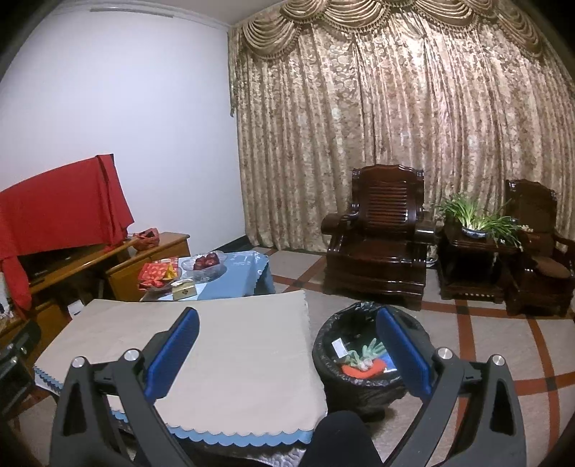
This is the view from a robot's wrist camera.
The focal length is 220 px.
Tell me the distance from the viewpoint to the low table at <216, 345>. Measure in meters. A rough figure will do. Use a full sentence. Measured from the camera, the low table at <216, 345> is 0.65m away.
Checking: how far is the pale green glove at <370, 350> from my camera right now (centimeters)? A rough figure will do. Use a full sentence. From where the picture was taken, the pale green glove at <370, 350> is about 65cm away.
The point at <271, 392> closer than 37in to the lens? Yes
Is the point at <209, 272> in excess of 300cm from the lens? No
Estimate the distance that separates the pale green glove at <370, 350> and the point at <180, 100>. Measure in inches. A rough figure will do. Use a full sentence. Measured point to point, the pale green glove at <370, 350> and the point at <180, 100> are 109in apart.
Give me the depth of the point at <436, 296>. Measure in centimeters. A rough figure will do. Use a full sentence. The z-distance from the camera to the point at <436, 296> is 146cm.
